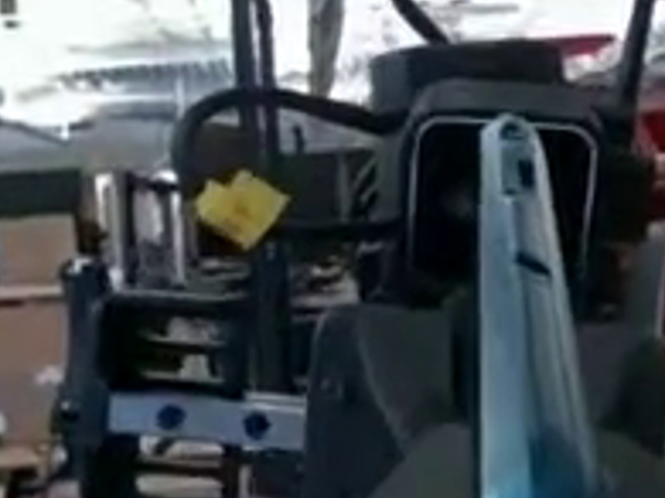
Find the difference in distance from the camera, the spot at pixel 192,22 versus the spot at pixel 588,138.
A) 30 in B) 103 in C) 190 in D) 56 in
C
Which is further off, the spot at pixel 308,428 or the spot at pixel 523,1?
A) the spot at pixel 523,1 B) the spot at pixel 308,428
A
Give the depth of the spot at pixel 8,342 relative to the camera.
A) 94 in B) 203 in C) 20 in D) 44 in
A
What's the camera's distance to the spot at pixel 288,451?
A) 2 in B) 4 in C) 10 in D) 6 in
C
At what distance from the camera does the spot at pixel 110,315 appear?
A) 20 in B) 14 in C) 10 in D) 29 in
C
